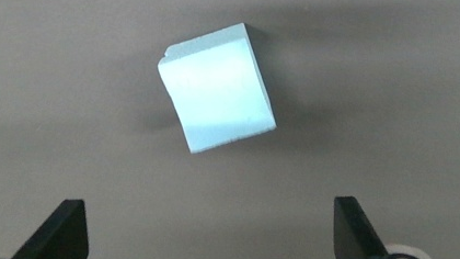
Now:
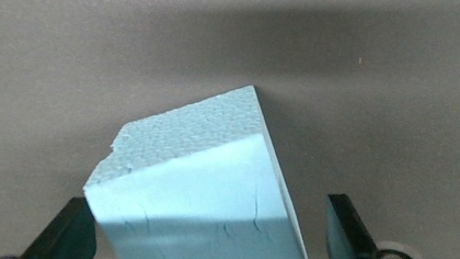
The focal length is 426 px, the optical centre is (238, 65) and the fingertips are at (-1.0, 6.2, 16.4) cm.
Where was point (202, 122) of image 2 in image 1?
[214, 38]
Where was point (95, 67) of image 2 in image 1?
[152, 13]
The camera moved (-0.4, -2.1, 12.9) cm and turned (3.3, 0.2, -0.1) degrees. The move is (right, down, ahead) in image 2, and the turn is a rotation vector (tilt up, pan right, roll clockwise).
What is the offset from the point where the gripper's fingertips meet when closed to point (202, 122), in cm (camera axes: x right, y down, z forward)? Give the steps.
Match in image 1: (214, 38)
Lens distortion: small
With the camera's turn undone = (214, 38) rotated by (-3.3, -0.2, 0.1) degrees = (213, 63)
Parallax in y = 63 - 122 = -59 px
Pixels from centre = 63 - 65 = -2 px
Depth = (focal length * move down - pixels from centre * move ahead) / parallax = (426 * (-2.1) - (-2) * 12.9) / (-59) = (-894.6 - (-25.8)) / (-59) = -868.8 / (-59) = 14.7 cm
Right of the camera = (x - centre x) * depth / focal length = (202 - 238) * 14.7 / 426 = -1.2 cm
Down from the camera = (y - centre y) * depth / focal length = (122 - 65) * 14.7 / 426 = 2.0 cm
Offset = (right, down, depth) - fingertips = (-1.2, 2.0, 14.7) - (-1.0, 6.2, 16.4) = (-0.2, -4.2, -1.7) cm
Is that point where the fingertips would close? no
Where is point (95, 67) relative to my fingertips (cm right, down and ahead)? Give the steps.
Match in image 1: (152, 13)
Lens distortion: small
With the camera's turn undone = (152, 13) rotated by (-3.3, -0.2, 0.1) degrees = (151, 38)
Parallax in x = 151 - 95 = 56 px
Pixels from centre = 151 - 238 = -87 px
Depth = (focal length * move right - pixels from centre * move ahead) / parallax = (426 * (-0.4) - (-87) * 12.9) / 56 = (-170.4 - (-1122.3)) / 56 = 951.9 / 56 = 17.0 cm
Right of the camera = (x - centre x) * depth / focal length = (95 - 238) * 17.0 / 426 = -5.7 cm
Down from the camera = (y - centre y) * depth / focal length = (67 - 65) * 17.0 / 426 = 0.1 cm
Offset = (right, down, depth) - fingertips = (-5.7, 0.1, 17.0) - (-1.0, 6.2, 16.4) = (-4.7, -6.1, 0.6) cm
Is that point where the fingertips would close? no
